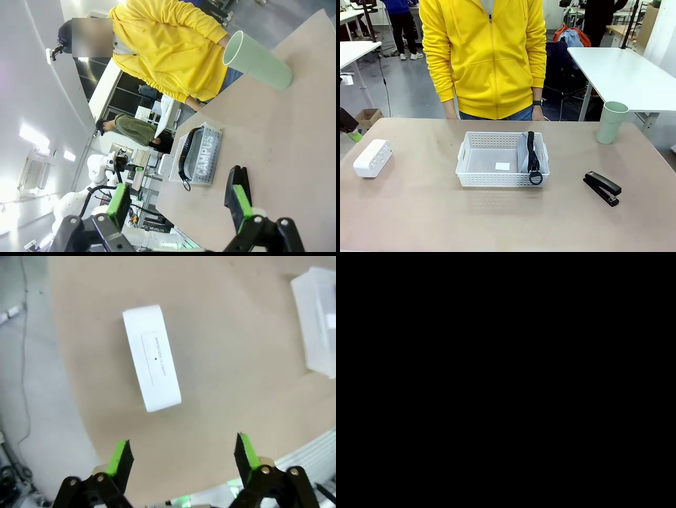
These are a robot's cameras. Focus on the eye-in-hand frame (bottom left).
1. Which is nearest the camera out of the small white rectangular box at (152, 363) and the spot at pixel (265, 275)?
The small white rectangular box at (152, 363), by the look of it.
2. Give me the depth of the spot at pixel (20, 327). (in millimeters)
That's 1009 mm.
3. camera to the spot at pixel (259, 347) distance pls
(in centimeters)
I'd estimate 31.7 cm.
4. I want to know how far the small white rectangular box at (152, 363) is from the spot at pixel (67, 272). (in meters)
Around 0.230 m, point to point.
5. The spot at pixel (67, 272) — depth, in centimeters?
Looks like 25.6 cm.
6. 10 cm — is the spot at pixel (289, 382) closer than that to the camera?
no
